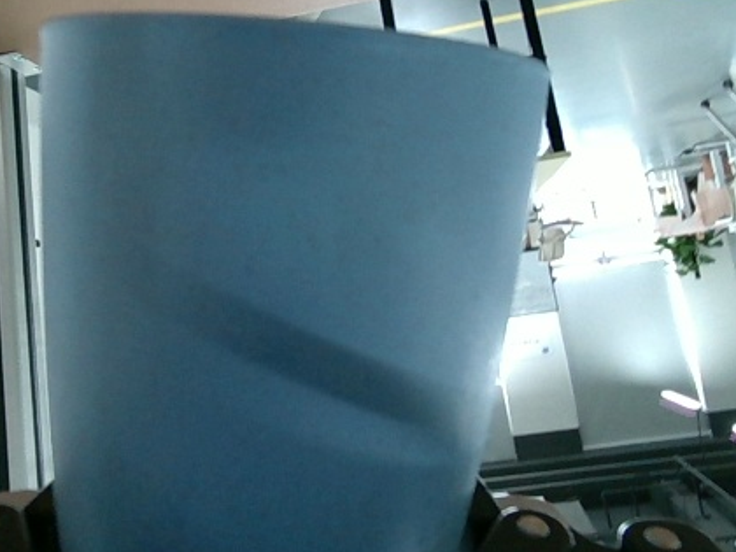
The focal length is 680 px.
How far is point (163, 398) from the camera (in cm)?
8.6
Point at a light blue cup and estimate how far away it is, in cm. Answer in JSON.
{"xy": [284, 284], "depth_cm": 8.2}
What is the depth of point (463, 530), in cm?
11.2
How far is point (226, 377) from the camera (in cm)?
8.4
